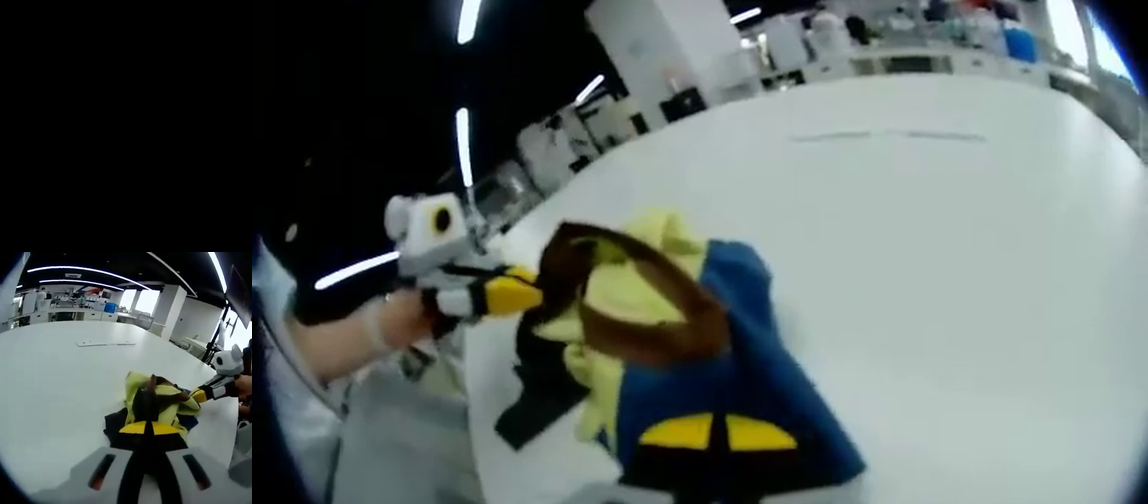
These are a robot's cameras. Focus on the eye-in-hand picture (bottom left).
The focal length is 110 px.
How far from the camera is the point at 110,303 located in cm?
224.6

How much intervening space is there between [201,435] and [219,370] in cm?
17.8

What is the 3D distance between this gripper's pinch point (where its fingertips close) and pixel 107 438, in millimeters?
79

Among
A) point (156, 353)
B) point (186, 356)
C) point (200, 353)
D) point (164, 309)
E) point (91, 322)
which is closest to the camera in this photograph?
point (156, 353)

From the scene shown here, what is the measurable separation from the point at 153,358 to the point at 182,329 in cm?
501.8

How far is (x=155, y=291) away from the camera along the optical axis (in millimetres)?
4308

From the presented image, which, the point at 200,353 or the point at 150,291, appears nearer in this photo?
the point at 200,353

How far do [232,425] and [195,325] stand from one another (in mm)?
5123

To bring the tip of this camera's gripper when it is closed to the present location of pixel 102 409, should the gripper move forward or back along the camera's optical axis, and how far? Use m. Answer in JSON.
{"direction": "forward", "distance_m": 0.074}

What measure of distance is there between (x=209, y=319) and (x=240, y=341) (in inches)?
67.65

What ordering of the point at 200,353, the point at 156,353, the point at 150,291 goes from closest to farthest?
the point at 156,353 < the point at 200,353 < the point at 150,291

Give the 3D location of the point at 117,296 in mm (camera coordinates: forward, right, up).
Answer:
(6290, -876, 5655)

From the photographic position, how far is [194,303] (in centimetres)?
348.0

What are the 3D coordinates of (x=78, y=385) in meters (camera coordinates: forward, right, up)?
(0.234, -0.109, -0.017)

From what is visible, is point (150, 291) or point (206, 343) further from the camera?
point (150, 291)

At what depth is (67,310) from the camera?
1.778 m

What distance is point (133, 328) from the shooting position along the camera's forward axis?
974mm

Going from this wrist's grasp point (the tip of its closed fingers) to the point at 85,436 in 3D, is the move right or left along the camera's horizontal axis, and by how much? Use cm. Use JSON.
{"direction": "left", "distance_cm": 8.9}

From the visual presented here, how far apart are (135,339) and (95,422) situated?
568 millimetres

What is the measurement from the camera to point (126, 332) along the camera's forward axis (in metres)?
0.747

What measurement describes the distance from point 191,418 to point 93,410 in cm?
20.5

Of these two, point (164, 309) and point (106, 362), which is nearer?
point (106, 362)

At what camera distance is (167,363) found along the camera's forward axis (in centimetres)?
44.8

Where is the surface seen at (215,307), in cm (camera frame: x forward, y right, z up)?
(281.4, 365.5, 310.2)

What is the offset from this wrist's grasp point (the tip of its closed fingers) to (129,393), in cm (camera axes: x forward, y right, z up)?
(6.8, -1.7, 1.9)

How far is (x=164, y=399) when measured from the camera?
16.3cm

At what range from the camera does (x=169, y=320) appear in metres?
3.715
